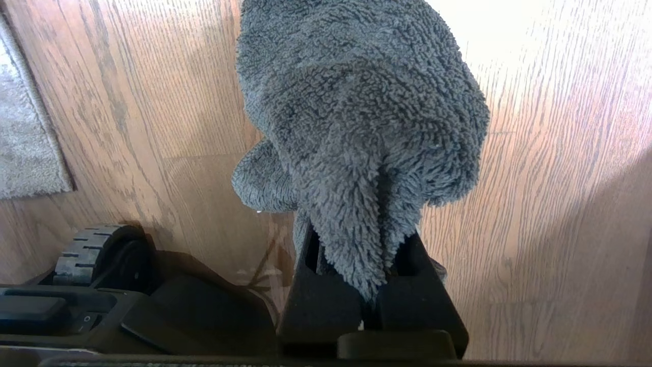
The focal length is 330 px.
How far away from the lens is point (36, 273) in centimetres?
57.7

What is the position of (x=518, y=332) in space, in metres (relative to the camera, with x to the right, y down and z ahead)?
(0.361, 0.283, 0.606)

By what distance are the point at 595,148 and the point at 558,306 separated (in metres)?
0.30

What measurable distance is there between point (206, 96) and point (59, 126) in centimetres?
22.4

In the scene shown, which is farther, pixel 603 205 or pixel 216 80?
pixel 603 205

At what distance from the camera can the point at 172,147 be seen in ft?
1.56

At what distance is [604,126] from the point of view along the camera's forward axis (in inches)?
17.72

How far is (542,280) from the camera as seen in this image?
0.56m

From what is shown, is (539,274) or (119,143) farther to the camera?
(539,274)

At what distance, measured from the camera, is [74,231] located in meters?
0.54

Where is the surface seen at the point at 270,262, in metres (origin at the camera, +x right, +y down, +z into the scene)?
(-0.092, 0.136, 0.548)

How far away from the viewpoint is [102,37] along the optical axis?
16.44 inches

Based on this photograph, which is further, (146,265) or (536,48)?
(146,265)

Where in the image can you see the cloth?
(361,117)

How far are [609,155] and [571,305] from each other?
28.5cm

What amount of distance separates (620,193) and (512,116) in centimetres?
22.6

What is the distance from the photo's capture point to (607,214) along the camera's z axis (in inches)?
19.91

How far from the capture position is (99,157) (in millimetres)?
484
